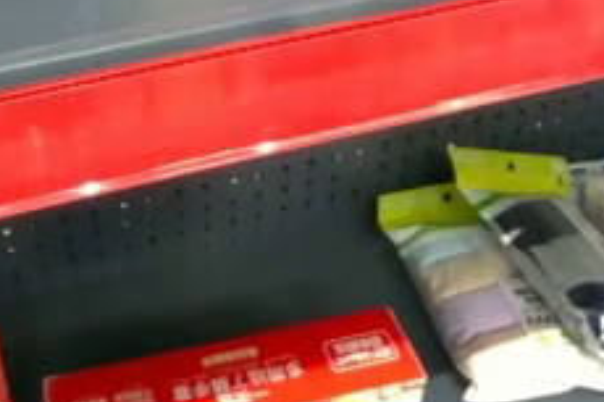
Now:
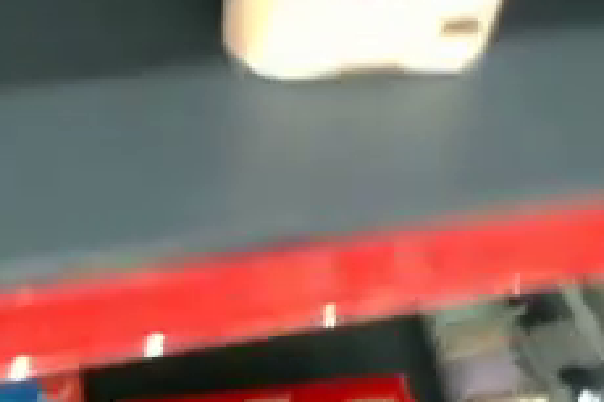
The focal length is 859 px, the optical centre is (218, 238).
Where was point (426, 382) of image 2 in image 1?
[417, 316]
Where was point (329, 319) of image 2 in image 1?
[268, 153]
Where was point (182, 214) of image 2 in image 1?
[51, 23]
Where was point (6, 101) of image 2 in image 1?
out of view
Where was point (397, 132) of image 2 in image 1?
out of view
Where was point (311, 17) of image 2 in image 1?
out of view
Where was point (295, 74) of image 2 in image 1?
out of view
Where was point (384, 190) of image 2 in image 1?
out of view
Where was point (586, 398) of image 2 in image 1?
out of view
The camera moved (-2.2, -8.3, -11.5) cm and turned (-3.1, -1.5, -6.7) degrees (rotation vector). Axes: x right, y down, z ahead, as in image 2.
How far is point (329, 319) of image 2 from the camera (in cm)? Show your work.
Match in image 1: (268, 153)
Lens distortion: small
Without the rotation = (268, 153) rotated by (3.1, 1.5, 6.7) degrees = (303, 113)
Parallax in y = 113 - 319 = -206 px
Pixels from centre = 113 - 238 = -125 px
Depth = (focal length · move down - pixels from centre · move ahead) / parallax = (859 · (-8.3) - (-125) · (-11.5)) / (-206) = (-7129.7 - 1437.5) / (-206) = -8567.2 / (-206) = 41.6 cm
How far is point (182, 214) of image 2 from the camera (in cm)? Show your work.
Match in image 1: (51, 23)
Lens distortion: small
Without the rotation = (51, 23) rotated by (3.1, 1.5, 6.7) degrees = (101, -43)
Parallax in y = -43 - 214 = -257 px
Pixels from centre = -43 - 238 = -281 px
Depth = (focal length · move down - pixels from centre · move ahead) / parallax = (859 · (-8.3) - (-281) · (-11.5)) / (-257) = (-7129.7 - 3231.5) / (-257) = -10361.2 / (-257) = 40.3 cm
